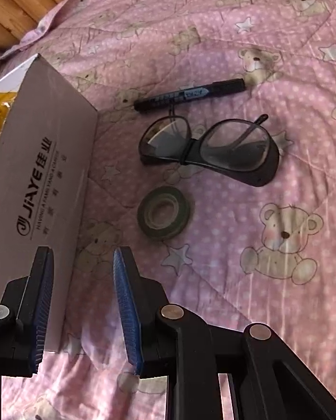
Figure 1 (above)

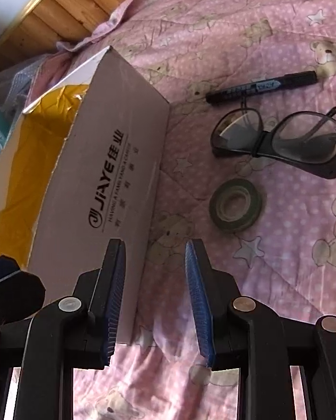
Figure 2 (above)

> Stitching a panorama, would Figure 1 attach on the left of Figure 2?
No.
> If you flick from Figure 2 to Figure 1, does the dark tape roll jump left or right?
Left.
